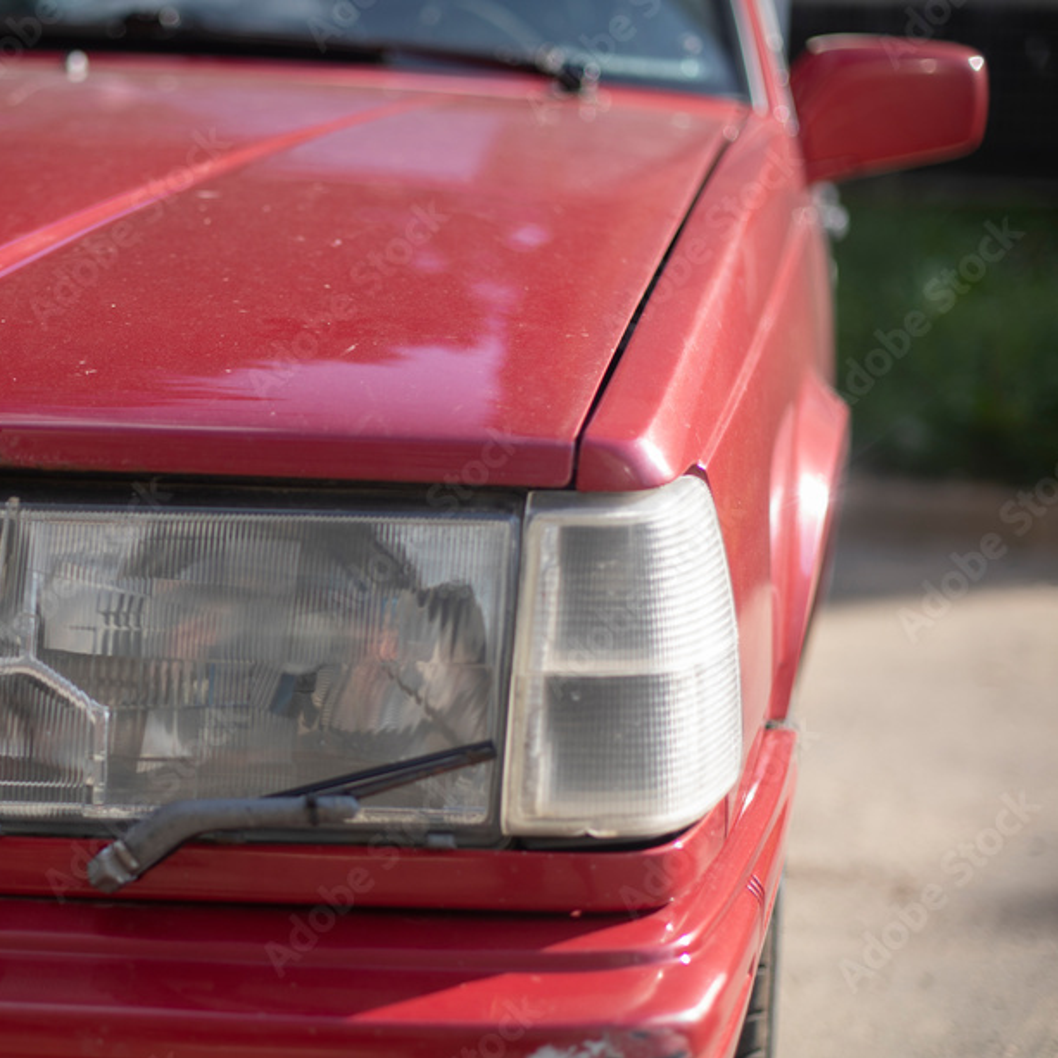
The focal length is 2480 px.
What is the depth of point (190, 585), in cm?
130.9
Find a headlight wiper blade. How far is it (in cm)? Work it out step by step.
Location: (266, 813)
Endpoints: (90, 865), (494, 748)
Size in pixels = sqrt((494 - 90)**2 + (865 - 748)**2) = 421 px
Actual size ~ 21.5 cm
Depth = focal length * actual size / size in pixels = 2480 * 21.5 / 421 = 126.7 cm
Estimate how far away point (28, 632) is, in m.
1.316
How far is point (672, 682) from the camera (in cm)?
129.3
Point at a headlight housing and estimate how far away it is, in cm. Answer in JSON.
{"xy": [226, 661], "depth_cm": 131.1}
